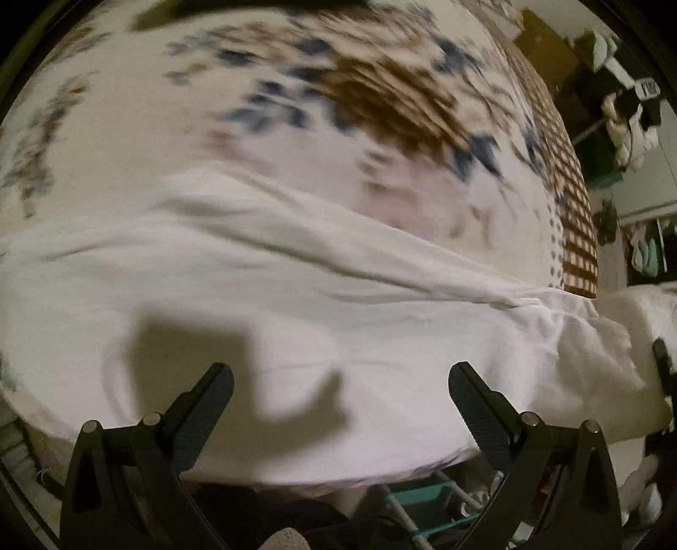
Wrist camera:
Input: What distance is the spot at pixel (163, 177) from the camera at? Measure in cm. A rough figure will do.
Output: ~13 cm
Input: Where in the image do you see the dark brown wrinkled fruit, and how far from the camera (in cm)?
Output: not in frame
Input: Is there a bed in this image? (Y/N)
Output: Y
